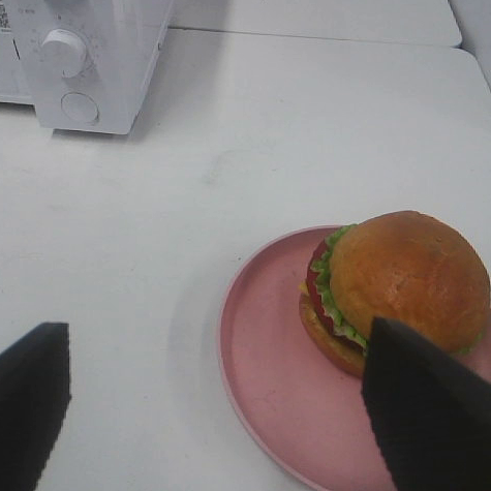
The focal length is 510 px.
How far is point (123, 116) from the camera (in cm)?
50.4
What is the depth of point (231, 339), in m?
0.383
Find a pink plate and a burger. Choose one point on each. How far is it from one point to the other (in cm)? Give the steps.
Pink plate: at (270, 379), depth ≈ 36.6 cm
Burger: at (409, 269), depth ≈ 30.5 cm
Gap across the image ≈ 11.3 cm
Depth gap = 36.6 - 30.5 = 6.1 cm
Distance = √(gap across the image² + depth gap²) = √(11.3² + 6.1²) = 12.8 cm
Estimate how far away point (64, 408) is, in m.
0.114
